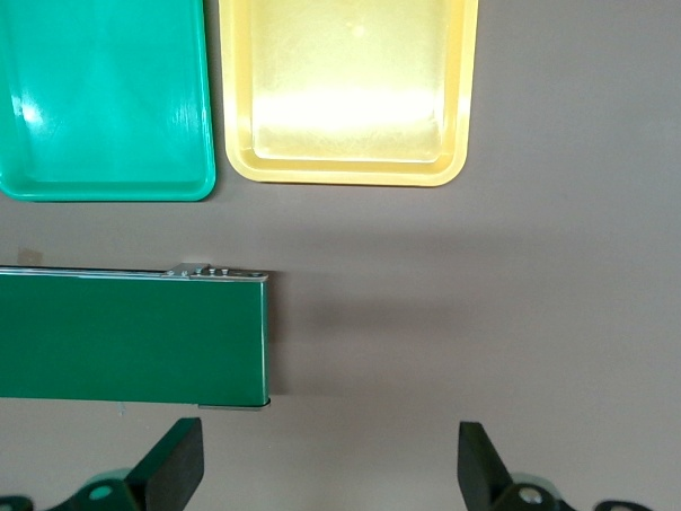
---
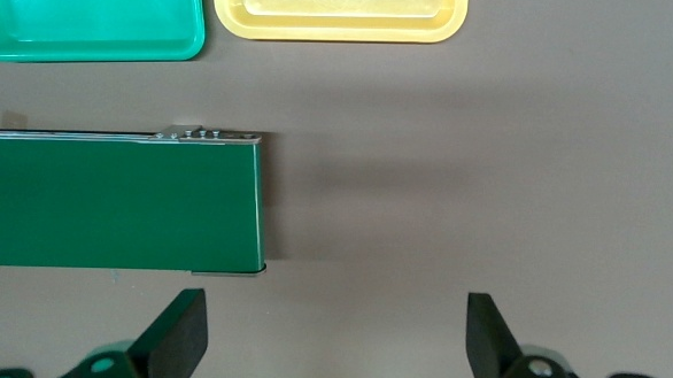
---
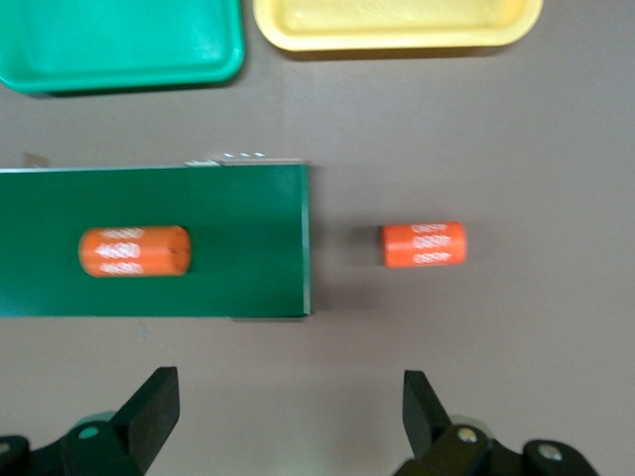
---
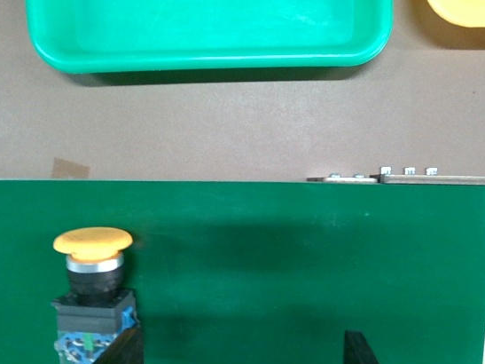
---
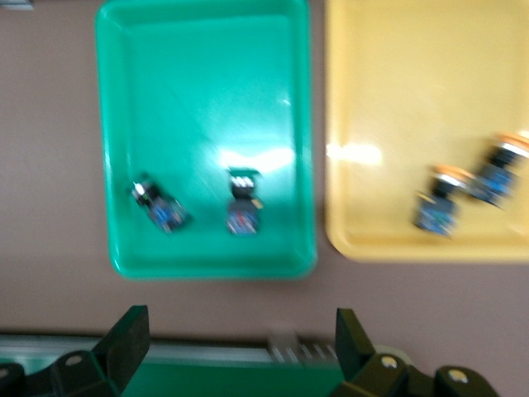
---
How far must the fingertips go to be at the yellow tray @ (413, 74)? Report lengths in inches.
13.9 inches
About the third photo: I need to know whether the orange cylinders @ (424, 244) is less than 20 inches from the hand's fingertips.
yes
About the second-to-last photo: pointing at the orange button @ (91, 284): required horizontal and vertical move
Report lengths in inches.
3.4 inches left and 0.7 inches up
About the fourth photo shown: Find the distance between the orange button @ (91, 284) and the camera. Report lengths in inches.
7.4 inches
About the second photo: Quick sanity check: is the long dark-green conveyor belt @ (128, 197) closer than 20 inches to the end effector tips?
yes
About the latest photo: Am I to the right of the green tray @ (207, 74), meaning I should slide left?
yes
